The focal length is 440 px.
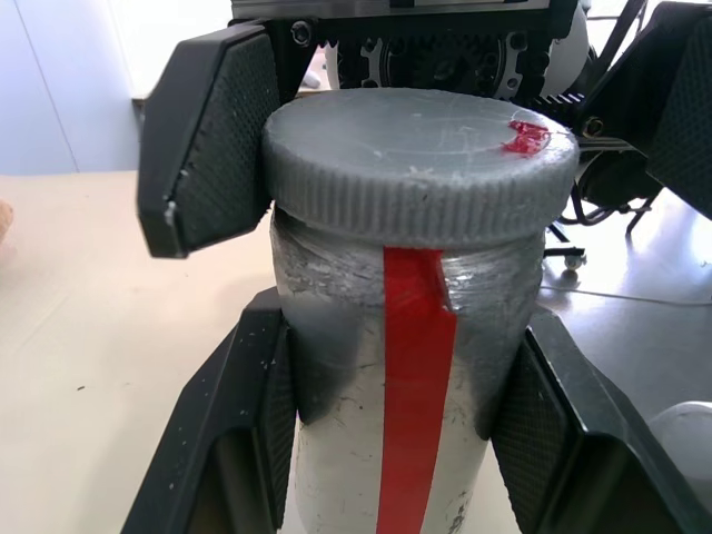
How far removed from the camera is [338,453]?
0.254 feet

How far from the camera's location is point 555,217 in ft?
0.201

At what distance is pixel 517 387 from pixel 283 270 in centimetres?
4.3

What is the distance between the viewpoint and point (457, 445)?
75 mm

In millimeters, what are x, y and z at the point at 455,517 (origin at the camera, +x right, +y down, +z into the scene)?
(21, 51, 88)

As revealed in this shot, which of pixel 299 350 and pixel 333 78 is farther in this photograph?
pixel 333 78

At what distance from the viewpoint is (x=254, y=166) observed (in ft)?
0.224

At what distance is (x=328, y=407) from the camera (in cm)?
7.3

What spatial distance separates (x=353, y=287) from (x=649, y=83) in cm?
7.2

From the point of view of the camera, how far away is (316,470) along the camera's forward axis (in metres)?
0.085

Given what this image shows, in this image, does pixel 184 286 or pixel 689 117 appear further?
pixel 184 286

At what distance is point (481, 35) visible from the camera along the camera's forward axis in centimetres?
9.4

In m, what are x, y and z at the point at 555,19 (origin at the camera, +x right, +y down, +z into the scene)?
(0.042, -0.052, 0.090)

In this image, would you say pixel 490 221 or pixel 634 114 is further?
pixel 634 114

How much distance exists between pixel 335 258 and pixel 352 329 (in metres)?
0.011

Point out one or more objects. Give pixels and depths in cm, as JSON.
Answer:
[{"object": "plain red strip", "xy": [414, 389], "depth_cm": 6.6}, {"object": "jar", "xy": [401, 445], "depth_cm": 7.2}]

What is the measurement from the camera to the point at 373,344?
0.063 meters
